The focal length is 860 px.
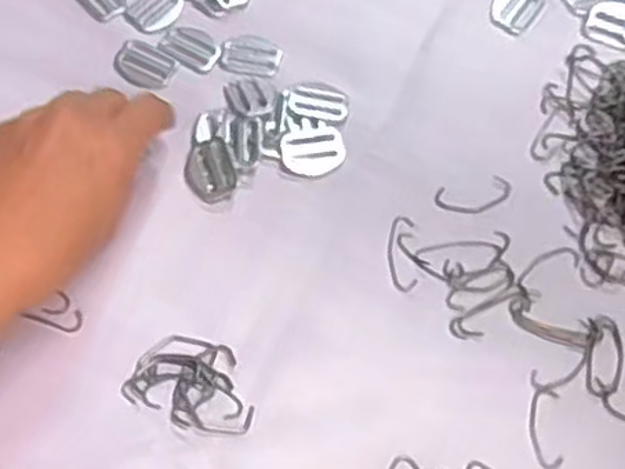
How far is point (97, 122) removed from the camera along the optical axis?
35.1cm

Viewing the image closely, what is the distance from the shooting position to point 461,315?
42.1 centimetres

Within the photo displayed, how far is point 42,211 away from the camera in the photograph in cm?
32.7

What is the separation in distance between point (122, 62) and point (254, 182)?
10.1 centimetres

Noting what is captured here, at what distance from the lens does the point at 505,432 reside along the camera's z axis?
1.303ft

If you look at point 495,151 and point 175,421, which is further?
point 495,151

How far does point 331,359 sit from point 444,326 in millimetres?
58

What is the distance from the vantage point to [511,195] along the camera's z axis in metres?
0.455

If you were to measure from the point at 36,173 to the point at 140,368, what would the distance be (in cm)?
10.7

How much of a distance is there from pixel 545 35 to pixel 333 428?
0.850ft

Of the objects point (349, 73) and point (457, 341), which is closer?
point (457, 341)

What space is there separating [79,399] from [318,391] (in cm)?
11.0

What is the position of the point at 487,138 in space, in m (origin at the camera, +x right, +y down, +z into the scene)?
(0.091, -0.050, 0.469)

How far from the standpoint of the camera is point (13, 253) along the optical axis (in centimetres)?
31.9

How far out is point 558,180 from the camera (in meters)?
0.461

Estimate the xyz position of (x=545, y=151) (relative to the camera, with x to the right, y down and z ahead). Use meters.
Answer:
(0.121, -0.043, 0.469)

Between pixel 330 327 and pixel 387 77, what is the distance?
15.1 centimetres

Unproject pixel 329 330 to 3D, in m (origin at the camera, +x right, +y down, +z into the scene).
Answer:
(0.008, 0.046, 0.409)

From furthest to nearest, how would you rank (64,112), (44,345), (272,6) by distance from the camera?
(272,6) > (44,345) > (64,112)

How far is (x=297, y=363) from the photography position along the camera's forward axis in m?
0.400

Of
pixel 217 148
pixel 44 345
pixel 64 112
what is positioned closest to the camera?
pixel 64 112

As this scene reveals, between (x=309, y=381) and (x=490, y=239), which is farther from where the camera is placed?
(x=490, y=239)

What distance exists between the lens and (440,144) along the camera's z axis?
46.4 centimetres
